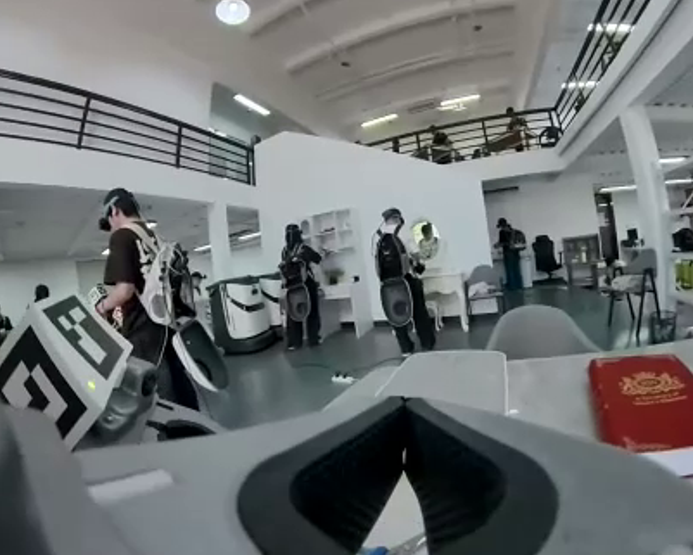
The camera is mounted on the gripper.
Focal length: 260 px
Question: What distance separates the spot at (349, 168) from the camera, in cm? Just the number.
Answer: 389.7

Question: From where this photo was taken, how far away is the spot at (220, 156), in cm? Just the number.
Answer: 448.6

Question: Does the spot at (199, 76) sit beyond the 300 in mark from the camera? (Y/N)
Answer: N

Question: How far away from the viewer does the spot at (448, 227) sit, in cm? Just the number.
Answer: 334.6

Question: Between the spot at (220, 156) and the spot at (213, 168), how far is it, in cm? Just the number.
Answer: 26.2

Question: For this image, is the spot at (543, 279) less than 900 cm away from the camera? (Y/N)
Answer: Y

